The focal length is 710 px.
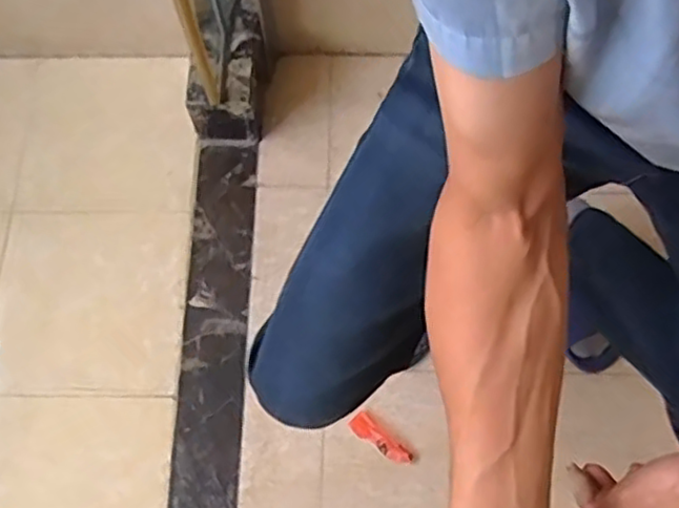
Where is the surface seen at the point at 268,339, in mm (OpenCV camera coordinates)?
(-65, 79, 651)

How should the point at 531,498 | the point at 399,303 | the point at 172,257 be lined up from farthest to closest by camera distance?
the point at 172,257 → the point at 399,303 → the point at 531,498

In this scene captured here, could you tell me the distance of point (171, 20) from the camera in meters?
1.172

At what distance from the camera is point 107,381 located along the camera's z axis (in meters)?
1.064

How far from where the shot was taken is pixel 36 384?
1.054 metres

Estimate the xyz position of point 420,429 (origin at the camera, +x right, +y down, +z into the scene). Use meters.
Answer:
(0.118, 0.255, 1.023)

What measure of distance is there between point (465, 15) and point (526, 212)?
0.148 metres

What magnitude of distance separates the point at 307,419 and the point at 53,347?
1.901ft

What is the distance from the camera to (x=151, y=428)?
103.0 cm

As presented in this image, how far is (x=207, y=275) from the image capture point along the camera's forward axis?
3.618 feet

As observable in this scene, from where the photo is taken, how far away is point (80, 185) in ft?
3.851

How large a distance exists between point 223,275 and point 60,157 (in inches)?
14.34

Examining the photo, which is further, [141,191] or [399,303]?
[141,191]

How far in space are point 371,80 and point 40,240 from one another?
60.7cm

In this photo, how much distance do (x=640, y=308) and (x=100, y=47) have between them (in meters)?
0.970

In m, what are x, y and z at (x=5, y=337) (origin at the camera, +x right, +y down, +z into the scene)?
(-0.507, 0.127, 1.073)

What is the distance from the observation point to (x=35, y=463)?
100.8 cm

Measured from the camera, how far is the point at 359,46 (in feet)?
3.924

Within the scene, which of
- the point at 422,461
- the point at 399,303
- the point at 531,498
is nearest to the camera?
the point at 531,498

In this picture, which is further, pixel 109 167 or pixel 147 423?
pixel 109 167

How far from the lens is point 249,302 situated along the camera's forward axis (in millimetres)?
1089

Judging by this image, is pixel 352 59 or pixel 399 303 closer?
pixel 399 303

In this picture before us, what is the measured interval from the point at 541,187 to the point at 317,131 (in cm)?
81.9
